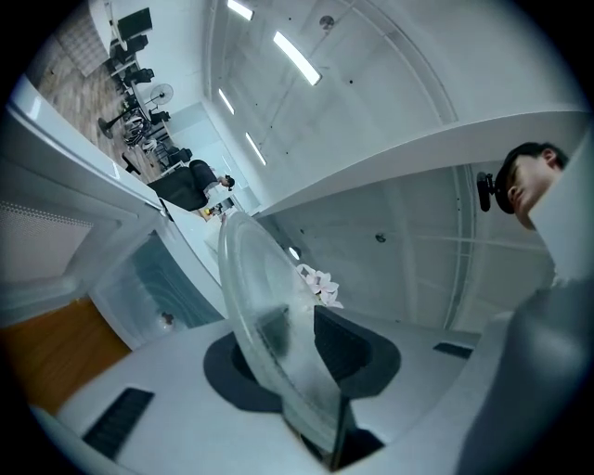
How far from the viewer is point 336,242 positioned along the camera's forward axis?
3.334m

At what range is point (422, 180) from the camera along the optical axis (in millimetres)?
1334

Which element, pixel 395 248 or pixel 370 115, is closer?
pixel 370 115

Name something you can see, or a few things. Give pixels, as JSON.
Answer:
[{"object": "plate", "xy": [255, 298]}]

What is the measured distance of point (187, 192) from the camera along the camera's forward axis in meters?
0.959

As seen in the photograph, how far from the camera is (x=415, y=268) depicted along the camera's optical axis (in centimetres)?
203.9

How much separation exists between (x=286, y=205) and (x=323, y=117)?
5.750ft

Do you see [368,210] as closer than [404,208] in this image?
No

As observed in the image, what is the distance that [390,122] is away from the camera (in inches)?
51.79

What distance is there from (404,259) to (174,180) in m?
3.299

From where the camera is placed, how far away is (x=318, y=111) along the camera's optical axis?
1933 millimetres

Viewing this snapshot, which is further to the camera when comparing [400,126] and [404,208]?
[404,208]

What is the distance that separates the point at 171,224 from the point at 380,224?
8.443 feet

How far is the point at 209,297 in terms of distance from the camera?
177mm

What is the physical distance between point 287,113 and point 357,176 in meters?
2.489

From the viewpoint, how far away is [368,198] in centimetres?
209.9

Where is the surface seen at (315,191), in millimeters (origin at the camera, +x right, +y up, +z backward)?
(224, 604, -1738)

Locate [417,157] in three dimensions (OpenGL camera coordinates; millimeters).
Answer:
(753, 514, -652)
